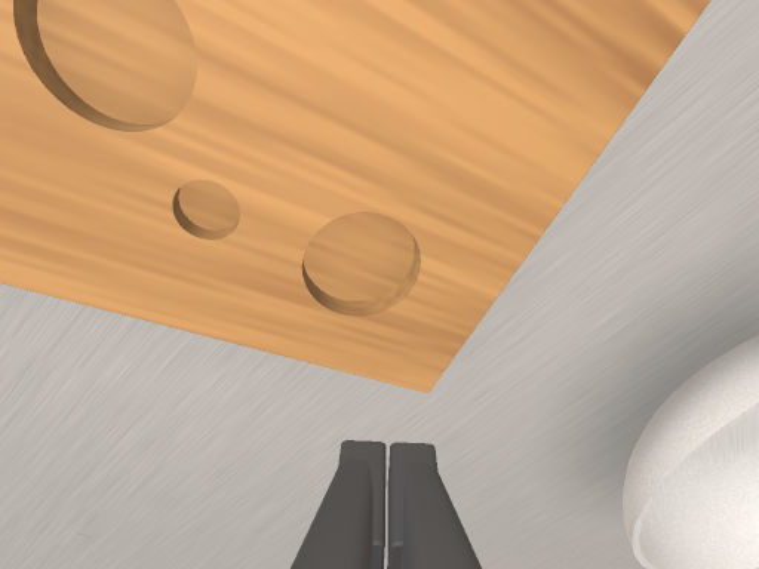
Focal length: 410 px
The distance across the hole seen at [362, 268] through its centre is 0.03 meters.
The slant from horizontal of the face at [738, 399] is 75°.
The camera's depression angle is 57°.
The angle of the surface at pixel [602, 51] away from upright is 90°.
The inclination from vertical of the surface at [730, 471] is 62°.
